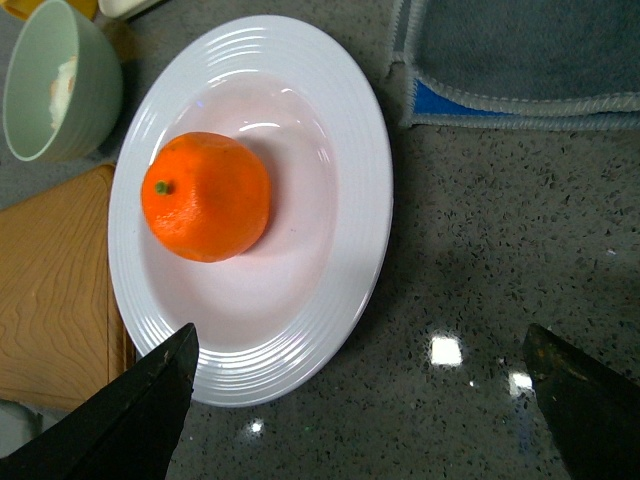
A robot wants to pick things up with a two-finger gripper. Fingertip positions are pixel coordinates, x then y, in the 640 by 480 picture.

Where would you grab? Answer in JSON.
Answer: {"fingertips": [[192, 130], [235, 255]]}

